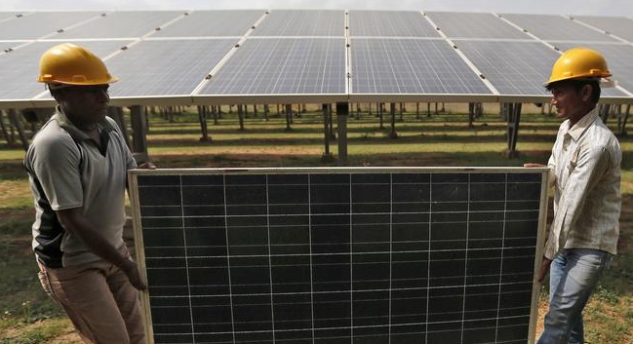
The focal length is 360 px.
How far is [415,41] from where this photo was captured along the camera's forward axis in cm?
836

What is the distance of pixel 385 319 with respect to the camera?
2.86 m

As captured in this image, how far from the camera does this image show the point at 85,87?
2519mm

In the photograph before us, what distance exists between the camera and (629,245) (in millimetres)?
6162

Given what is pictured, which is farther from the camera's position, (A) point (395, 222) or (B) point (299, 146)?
(B) point (299, 146)

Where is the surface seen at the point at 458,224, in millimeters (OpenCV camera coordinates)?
(1087, 399, 2689)

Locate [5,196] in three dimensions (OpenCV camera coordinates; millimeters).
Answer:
(-8168, 623, 10232)

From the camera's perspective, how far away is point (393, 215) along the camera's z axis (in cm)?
268

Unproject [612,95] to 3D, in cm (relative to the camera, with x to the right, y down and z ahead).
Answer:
(495, -127, 565)

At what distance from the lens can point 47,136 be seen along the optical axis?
230cm

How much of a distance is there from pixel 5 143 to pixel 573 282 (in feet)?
76.2

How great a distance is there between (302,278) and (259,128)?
71.0 feet

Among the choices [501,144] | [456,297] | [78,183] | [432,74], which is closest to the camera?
[78,183]

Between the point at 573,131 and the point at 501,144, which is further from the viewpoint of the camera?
the point at 501,144

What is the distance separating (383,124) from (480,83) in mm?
18848

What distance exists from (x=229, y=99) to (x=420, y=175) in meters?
4.00

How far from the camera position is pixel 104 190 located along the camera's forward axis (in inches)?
104

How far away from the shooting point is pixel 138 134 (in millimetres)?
7139

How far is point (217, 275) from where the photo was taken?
9.17 feet

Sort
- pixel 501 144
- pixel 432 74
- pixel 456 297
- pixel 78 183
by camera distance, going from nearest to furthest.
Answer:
1. pixel 78 183
2. pixel 456 297
3. pixel 432 74
4. pixel 501 144

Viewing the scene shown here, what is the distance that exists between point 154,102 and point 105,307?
403cm

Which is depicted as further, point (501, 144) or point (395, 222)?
point (501, 144)

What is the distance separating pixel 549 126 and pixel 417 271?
24.3m
